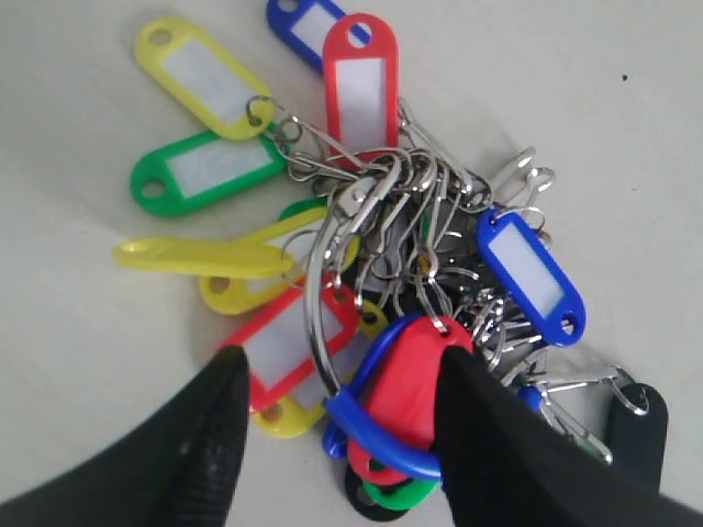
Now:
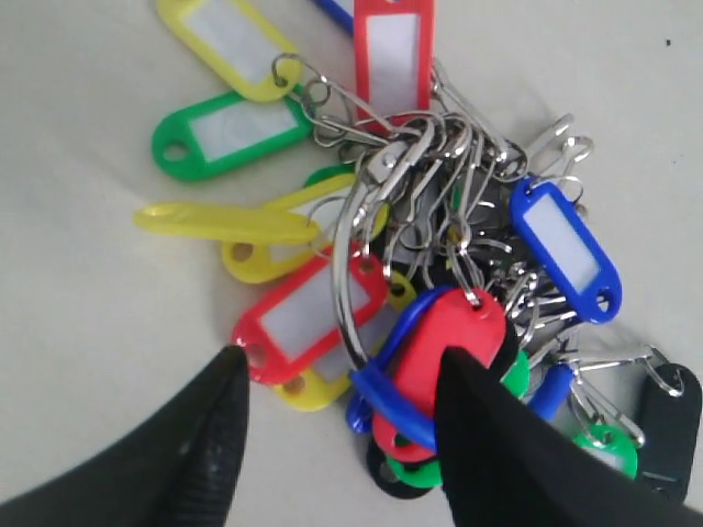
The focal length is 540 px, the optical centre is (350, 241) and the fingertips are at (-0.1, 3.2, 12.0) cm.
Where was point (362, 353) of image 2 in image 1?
[335, 380]
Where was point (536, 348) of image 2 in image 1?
[506, 371]
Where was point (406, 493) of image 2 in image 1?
[384, 515]
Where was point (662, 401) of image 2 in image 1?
[629, 421]
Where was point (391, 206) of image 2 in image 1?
[363, 238]
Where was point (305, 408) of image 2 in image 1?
[284, 436]
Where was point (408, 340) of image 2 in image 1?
[379, 368]
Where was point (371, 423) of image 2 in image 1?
[347, 449]
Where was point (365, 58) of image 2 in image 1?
[335, 100]
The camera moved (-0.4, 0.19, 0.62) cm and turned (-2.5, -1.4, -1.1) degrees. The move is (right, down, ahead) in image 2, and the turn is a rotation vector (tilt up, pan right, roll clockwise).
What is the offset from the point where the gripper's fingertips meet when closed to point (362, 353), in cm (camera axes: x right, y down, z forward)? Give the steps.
In image 1: (335, 380)
Lens distortion: small
With the camera's turn undone = (335, 380) rotated by (2.5, 1.4, 1.1) degrees = (346, 355)
Parallax in x = 346 − 362 = -16 px
Pixels from centre = 346 − 350 = -4 px
Depth = (focal length × move right − pixels from centre × move ahead) ÷ parallax = (540 × (-0.4) − (-4) × 0.62) ÷ (-16) = (-216 − (-2.48)) ÷ (-16) = -213.52 ÷ (-16) = 13.3 cm
Right of the camera = (x − centre x) × depth ÷ focal length = (362 − 350) × 13.3 ÷ 540 = 0.3 cm
Down from the camera = (y − centre y) × depth ÷ focal length = (353 − 241) × 13.3 ÷ 540 = 2.8 cm
Offset = (right, down, depth) − fingertips = (0.3, 2.8, 13.3) − (-0.1, 3.2, 12.0) = (0.4, -0.4, 1.3) cm
Between the fingers? maybe
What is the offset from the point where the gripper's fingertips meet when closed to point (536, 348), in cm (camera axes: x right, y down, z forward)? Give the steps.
In image 1: (506, 371)
Lens distortion: small
With the camera's turn undone = (506, 371) rotated by (2.5, 1.4, 1.1) degrees = (517, 350)
Parallax in x = 517 − 536 = -19 px
Pixels from centre = 517 − 350 = 167 px
Depth = (focal length × move right − pixels from centre × move ahead) ÷ parallax = (540 × (-0.4) − 167 × 0.62) ÷ (-19) = (-216 − 103.54) ÷ (-19) = -319.54 ÷ (-19) = 16.8 cm
Right of the camera = (x − centre x) × depth ÷ focal length = (536 − 350) × 16.8 ÷ 540 = 5.8 cm
Down from the camera = (y − centre y) × depth ÷ focal length = (348 − 241) × 16.8 ÷ 540 = 3.3 cm
Offset = (right, down, depth) − fingertips = (5.8, 3.3, 16.8) − (-0.1, 3.2, 12.0) = (5.9, 0.1, 4.8) cm
Between the fingers? no
